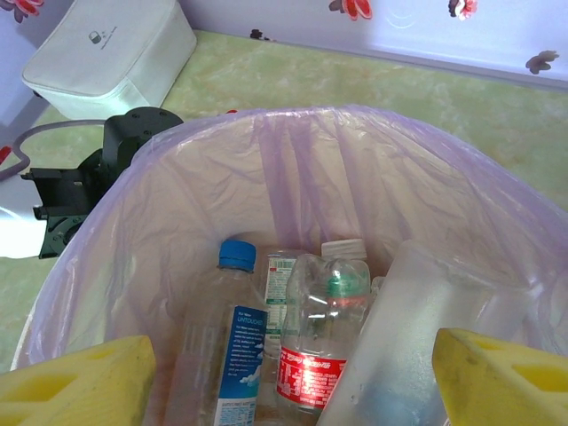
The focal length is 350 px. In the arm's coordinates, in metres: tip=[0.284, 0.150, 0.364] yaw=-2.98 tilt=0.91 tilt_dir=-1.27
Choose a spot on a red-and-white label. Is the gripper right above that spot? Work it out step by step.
Red-and-white label: at (308, 377)
Where the gripper would land: (335, 370)
Gap right in the image ≈ -0.018 m
Gap up in the image ≈ -0.003 m
Image right, in the arm's axes = (cos(yaw), sin(yaw)) = (cos(-2.98), sin(-2.98)) = (-0.987, -0.161)
Image up, in the arm's axes = (-sin(yaw), cos(yaw)) = (0.161, -0.987)
Move = gap right × image right + gap up × image up = -0.018 × (-0.987, -0.161) + (-0.003) × (0.161, -0.987) = (0.017, 0.006) m
Goal = tip + move = (0.284, 0.150) + (0.017, 0.006) = (0.301, 0.156) m
Length of the move = √(0.017² + 0.006²) = 0.018 m
Lined up (within 0.02 m)? 0.018 < 0.02, so yes
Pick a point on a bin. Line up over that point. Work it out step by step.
Bin: at (290, 177)
Where the gripper would land: (335, 370)
Gap right in the image ≈ -0.018 m
Gap up in the image ≈ 0.124 m
Image right, in the arm's axes = (cos(yaw), sin(yaw)) = (cos(-2.98), sin(-2.98)) = (-0.987, -0.161)
Image up, in the arm's axes = (-sin(yaw), cos(yaw)) = (0.161, -0.987)
Move = gap right × image right + gap up × image up = -0.018 × (-0.987, -0.161) + 0.124 × (0.161, -0.987) = (0.038, -0.119) m
Goal = tip + move = (0.284, 0.150) + (0.038, -0.119) = (0.322, 0.031) m
Length of the move = √(0.038² + (-0.119)²) = 0.125 m
Already lined up (within 0.02 m)? 0.125 ≥ 0.02, so no
